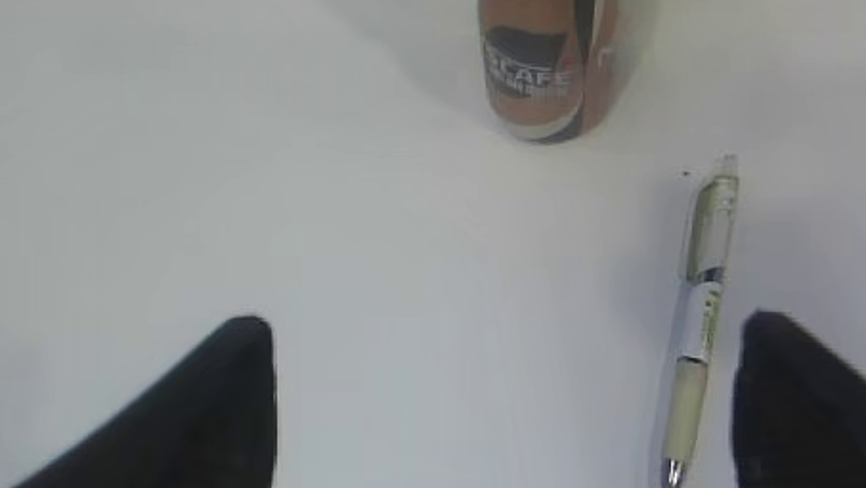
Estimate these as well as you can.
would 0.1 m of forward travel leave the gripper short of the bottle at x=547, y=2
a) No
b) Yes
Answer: b) Yes
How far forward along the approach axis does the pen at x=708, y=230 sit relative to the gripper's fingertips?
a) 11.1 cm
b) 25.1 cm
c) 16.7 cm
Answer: b) 25.1 cm
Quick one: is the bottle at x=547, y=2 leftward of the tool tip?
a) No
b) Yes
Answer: a) No
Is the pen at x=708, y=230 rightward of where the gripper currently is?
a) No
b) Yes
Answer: b) Yes
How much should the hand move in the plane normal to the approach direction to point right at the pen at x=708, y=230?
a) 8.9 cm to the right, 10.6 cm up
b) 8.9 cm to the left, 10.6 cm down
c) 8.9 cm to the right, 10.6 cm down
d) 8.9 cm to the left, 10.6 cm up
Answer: c) 8.9 cm to the right, 10.6 cm down
